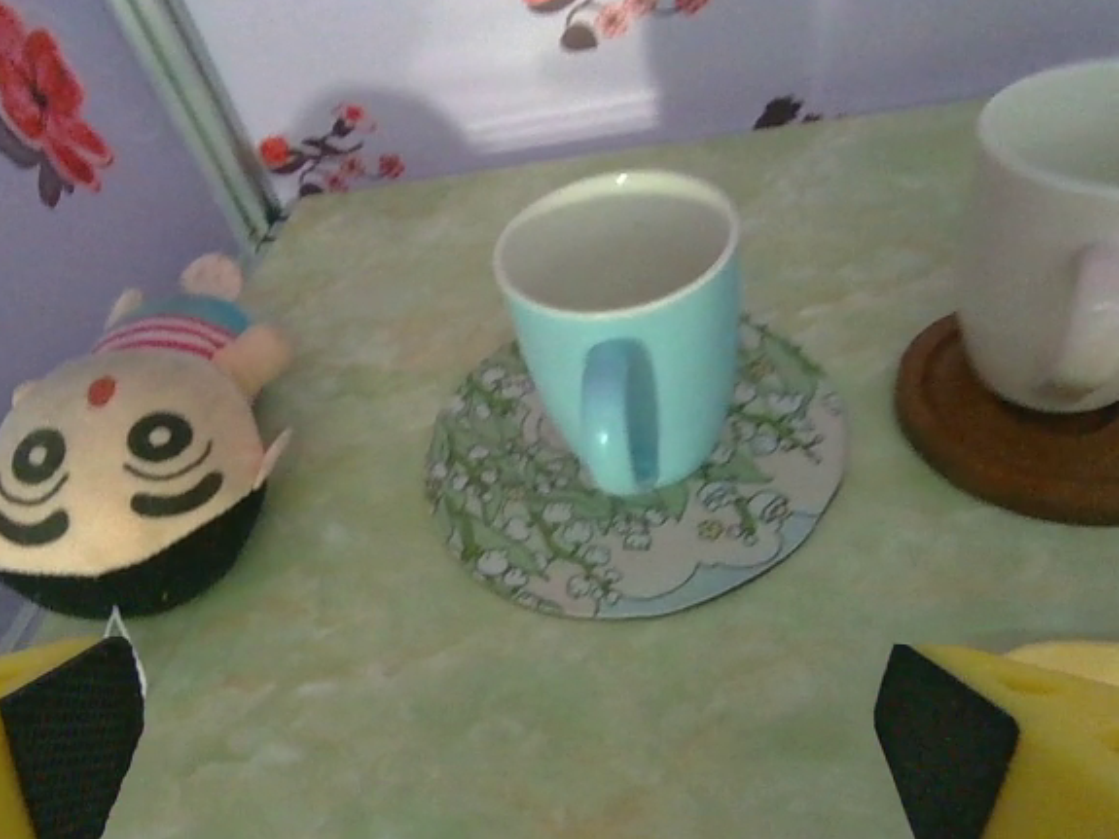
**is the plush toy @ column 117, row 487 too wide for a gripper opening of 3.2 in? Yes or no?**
yes

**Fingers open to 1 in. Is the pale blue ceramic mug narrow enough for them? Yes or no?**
no

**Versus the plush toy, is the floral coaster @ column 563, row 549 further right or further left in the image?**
right

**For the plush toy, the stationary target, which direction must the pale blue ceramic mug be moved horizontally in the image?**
left

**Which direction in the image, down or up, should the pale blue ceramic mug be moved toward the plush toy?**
down

